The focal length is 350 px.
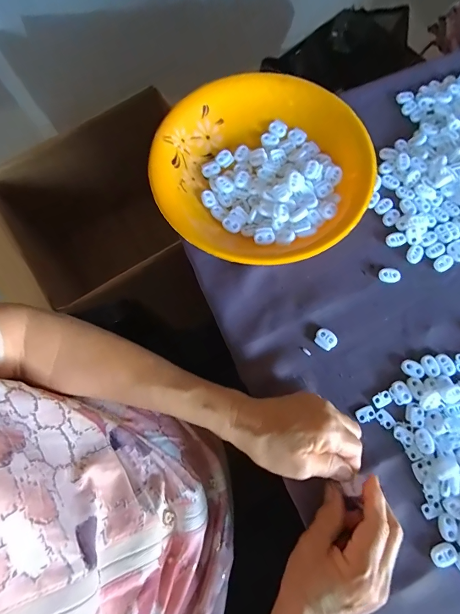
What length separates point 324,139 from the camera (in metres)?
0.412

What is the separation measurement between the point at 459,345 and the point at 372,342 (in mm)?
90

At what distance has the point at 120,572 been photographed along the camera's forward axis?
0.788ft

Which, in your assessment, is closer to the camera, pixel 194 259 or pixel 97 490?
pixel 97 490

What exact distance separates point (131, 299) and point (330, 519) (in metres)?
0.469

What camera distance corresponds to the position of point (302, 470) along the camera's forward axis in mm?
271

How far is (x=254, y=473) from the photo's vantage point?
2.027ft

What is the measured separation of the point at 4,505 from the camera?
18.1 centimetres

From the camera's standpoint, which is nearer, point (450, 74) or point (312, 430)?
point (312, 430)

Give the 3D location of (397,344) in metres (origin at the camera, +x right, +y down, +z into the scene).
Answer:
(0.174, 0.038, 0.351)

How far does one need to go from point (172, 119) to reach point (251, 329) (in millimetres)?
256

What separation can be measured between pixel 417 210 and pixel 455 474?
0.912 ft

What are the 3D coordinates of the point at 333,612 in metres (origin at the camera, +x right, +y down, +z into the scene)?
(0.077, 0.224, 0.251)

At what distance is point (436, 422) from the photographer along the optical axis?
323 mm

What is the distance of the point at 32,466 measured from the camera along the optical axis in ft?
0.702

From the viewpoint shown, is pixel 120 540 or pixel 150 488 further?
pixel 150 488

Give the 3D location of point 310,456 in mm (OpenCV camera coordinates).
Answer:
(65, 121, 276)

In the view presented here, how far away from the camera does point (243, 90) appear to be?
1.381 feet

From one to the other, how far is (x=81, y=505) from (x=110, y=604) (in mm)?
67

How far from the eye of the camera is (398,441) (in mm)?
324

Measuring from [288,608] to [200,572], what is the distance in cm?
8.2

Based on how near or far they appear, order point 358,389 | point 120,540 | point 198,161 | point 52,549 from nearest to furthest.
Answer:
1. point 52,549
2. point 120,540
3. point 358,389
4. point 198,161

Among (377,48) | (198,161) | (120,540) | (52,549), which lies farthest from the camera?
(377,48)
